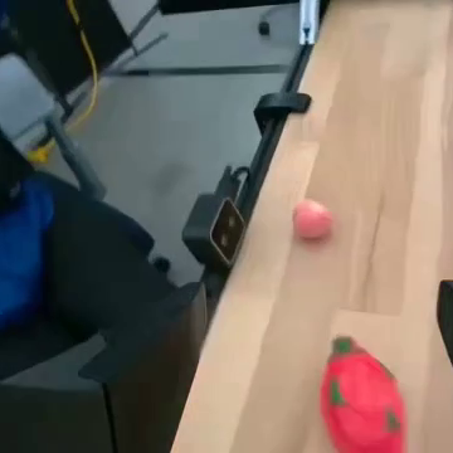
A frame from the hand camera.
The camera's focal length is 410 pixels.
> Using a depth slice that isolates whichever of the pink ball and the strawberry at x=363, y=403 is nearer, would the slice contain the strawberry at x=363, y=403?
Yes.
> If the pink ball had to be moved to sit on the centre marker, should it go right or left?
Left.
> If y coordinates were measured upward from the bottom edge of the photo, which of the strawberry at x=363, y=403 or the pink ball would have the smaller y?
The strawberry.
> Would the strawberry at x=363, y=403 need a longer hook than the pink ball to pull it in to the camera?
No.
